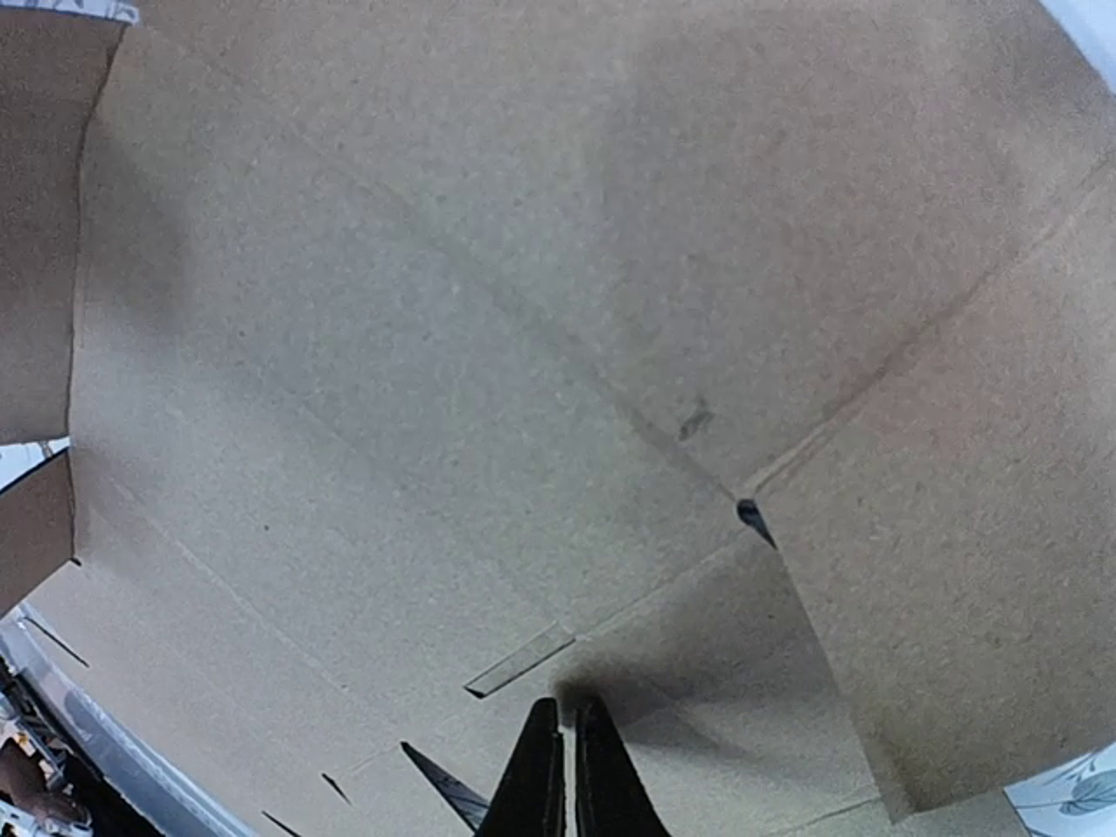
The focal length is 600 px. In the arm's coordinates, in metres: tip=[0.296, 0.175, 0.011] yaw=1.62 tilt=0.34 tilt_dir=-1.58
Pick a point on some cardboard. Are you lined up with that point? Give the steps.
Cardboard: at (462, 295)
Going straight down, the gripper lands at: (568, 721)
Error right in the image ≈ -0.009 m
Error up in the image ≈ 0.072 m
Image right, in the arm's axes = (cos(yaw), sin(yaw)) = (cos(1.62), sin(1.62)) = (-0.049, 0.999)
Image up, in the arm's axes = (-sin(yaw), cos(yaw)) = (-0.999, -0.049)
Move = error right · image right + error up · image up = -0.009 · (-0.049, 0.999) + 0.072 · (-0.999, -0.049) = (-0.071, -0.013) m
Goal = tip + move = (0.296, 0.175) + (-0.071, -0.013) = (0.225, 0.162) m
Length of the move = √((-0.071)² + (-0.013)²) = 0.072 m
Lined up (within 0.02 m)? 0.072 ≥ 0.02, so no
